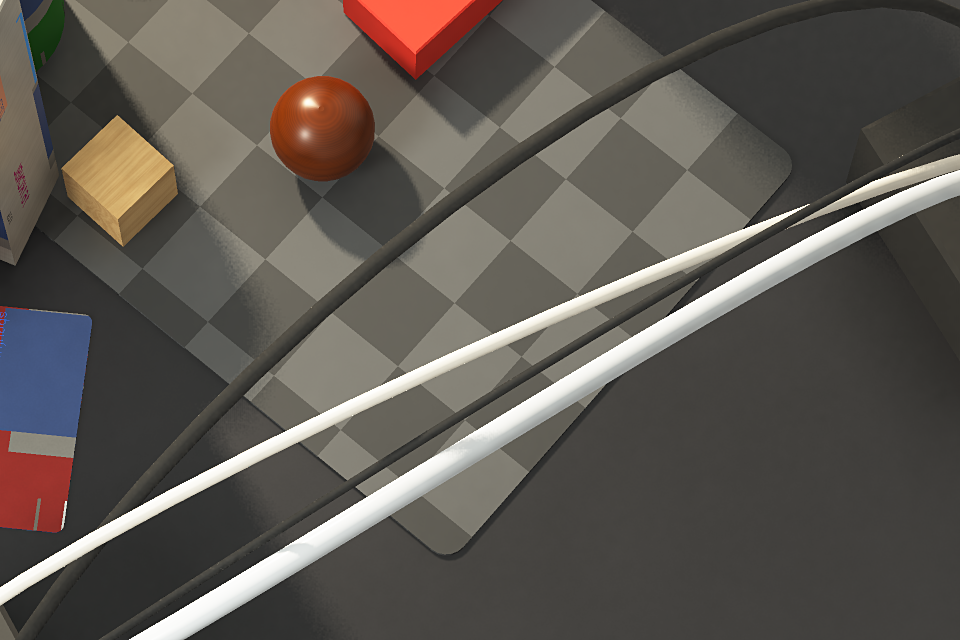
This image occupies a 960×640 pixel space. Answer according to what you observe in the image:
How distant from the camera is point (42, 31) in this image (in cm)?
151.8

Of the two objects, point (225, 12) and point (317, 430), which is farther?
point (225, 12)

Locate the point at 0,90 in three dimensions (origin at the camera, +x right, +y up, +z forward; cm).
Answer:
(-16.7, 8.0, 140.0)

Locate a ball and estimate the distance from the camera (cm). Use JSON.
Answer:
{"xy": [322, 128], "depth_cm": 150.1}

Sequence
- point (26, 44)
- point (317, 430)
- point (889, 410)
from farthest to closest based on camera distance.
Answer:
point (889, 410), point (26, 44), point (317, 430)

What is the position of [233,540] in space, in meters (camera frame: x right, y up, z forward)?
(-0.091, -0.082, 1.490)

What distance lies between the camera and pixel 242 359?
59.50 inches

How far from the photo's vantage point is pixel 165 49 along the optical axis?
155.2 cm

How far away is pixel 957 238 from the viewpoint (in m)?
1.471

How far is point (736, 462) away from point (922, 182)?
126mm

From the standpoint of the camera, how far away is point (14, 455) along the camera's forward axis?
58.99 inches

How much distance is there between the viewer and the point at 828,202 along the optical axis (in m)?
1.242

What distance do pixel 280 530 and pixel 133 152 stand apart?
0.272m

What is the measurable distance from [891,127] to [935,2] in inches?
6.26

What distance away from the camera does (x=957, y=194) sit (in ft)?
4.669

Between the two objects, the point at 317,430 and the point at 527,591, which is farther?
the point at 527,591

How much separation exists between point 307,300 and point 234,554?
9.80 inches

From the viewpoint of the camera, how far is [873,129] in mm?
1485
